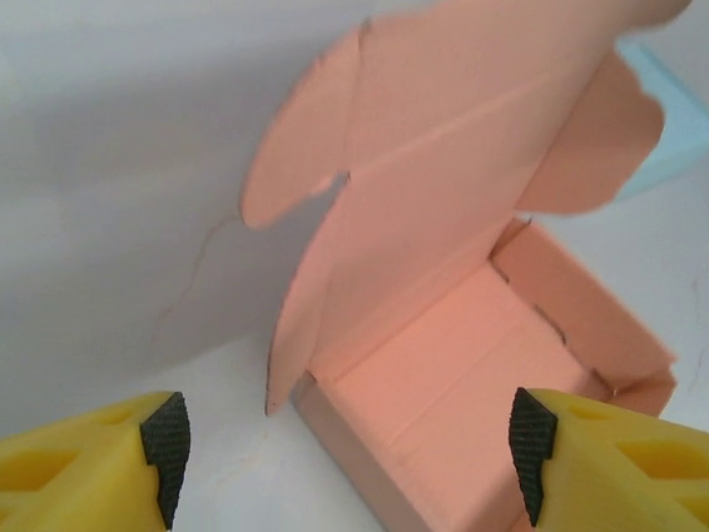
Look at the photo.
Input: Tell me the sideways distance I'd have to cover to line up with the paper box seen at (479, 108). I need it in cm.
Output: 4cm to the right
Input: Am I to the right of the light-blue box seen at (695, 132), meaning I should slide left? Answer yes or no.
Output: no
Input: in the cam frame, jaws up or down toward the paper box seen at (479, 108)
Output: up
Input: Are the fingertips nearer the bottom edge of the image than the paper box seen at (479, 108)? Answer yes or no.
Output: yes
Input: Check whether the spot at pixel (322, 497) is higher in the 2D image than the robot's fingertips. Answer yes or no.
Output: no
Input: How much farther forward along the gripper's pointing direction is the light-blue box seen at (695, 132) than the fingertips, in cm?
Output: 28cm
